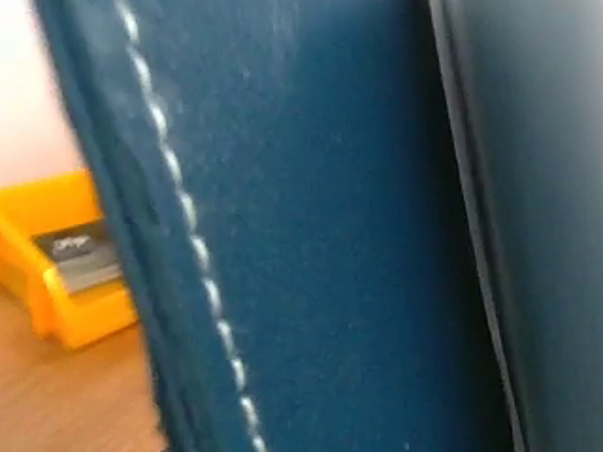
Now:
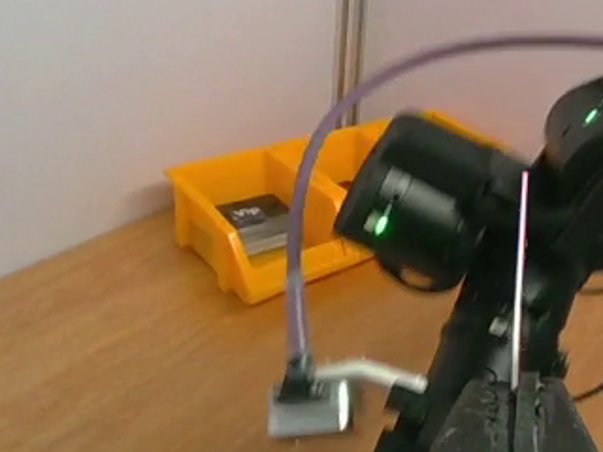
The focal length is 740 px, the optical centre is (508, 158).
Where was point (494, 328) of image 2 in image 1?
moved
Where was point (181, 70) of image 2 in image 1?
out of view
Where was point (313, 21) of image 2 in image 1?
hidden
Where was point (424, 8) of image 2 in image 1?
hidden
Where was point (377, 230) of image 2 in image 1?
moved
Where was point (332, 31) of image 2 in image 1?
hidden
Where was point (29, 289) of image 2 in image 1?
out of view
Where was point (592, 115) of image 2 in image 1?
moved
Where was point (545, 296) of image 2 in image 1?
moved
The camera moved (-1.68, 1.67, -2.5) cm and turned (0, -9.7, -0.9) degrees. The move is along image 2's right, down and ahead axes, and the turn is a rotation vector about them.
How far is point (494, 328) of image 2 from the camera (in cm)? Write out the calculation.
Same point in image 1: it moved, so can't triangulate
Depth ≈ 33.9 cm
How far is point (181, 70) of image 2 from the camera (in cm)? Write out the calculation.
Same point in image 1: out of view, so can't triangulate
Depth ≈ 77.7 cm
